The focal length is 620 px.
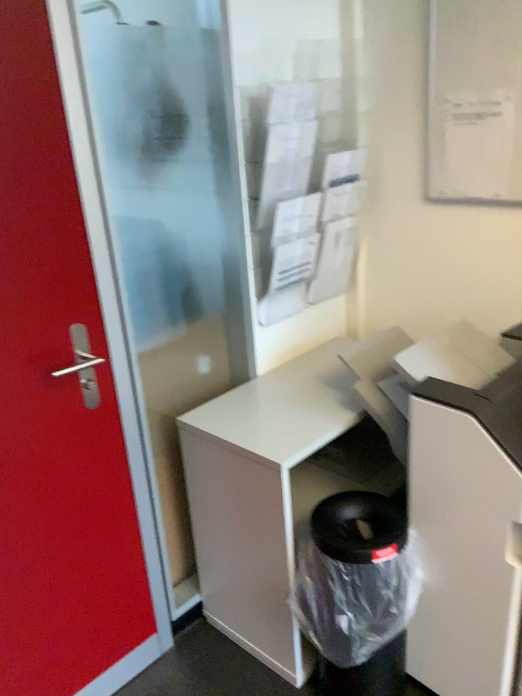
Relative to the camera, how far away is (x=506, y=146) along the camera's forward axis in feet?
5.84

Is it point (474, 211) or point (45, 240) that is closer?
point (45, 240)

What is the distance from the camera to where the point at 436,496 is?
5.03ft

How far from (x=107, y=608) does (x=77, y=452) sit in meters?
0.51

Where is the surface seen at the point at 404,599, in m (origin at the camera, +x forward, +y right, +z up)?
(1.56, 0.36, -0.63)

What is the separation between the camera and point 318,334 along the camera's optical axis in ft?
7.35

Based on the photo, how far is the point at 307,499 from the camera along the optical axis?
198 cm

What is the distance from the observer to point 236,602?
1.95 metres

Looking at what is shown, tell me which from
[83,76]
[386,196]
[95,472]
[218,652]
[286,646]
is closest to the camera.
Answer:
[83,76]

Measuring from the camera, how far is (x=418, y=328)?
7.25 feet

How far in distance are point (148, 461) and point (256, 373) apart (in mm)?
502

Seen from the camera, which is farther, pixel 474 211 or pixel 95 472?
pixel 474 211

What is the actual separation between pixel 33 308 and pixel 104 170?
0.37 meters

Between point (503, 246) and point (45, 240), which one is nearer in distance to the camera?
point (45, 240)

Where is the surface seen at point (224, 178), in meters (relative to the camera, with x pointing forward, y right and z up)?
(1.84, -0.11, 0.50)

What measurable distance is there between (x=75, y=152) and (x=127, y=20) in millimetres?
818

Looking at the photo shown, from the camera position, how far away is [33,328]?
1438 mm

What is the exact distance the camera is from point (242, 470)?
1703mm

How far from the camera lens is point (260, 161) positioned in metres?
1.81

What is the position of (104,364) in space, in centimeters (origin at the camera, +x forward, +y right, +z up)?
(162, -41, -4)

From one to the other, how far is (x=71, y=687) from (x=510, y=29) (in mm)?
2170

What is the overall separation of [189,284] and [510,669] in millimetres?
1885

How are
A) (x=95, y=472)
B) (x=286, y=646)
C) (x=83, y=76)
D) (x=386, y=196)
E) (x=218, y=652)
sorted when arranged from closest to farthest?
(x=83, y=76) < (x=95, y=472) < (x=286, y=646) < (x=218, y=652) < (x=386, y=196)
